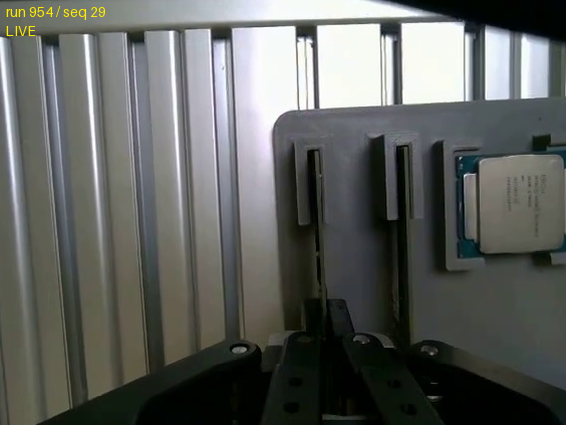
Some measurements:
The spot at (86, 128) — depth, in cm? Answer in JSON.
{"result_cm": 18.7}
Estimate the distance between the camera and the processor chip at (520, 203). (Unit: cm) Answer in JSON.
{"result_cm": 16.7}
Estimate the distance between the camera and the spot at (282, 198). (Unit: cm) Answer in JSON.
{"result_cm": 18.6}
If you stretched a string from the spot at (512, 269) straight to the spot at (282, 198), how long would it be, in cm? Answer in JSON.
{"result_cm": 11.4}
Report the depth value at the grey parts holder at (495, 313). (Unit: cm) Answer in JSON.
{"result_cm": 18.6}
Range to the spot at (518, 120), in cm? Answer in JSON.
{"result_cm": 17.8}
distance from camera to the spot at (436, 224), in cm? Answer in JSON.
{"result_cm": 18.2}
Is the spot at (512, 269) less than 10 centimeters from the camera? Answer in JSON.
{"result": false}
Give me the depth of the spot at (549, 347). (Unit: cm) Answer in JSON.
{"result_cm": 18.6}
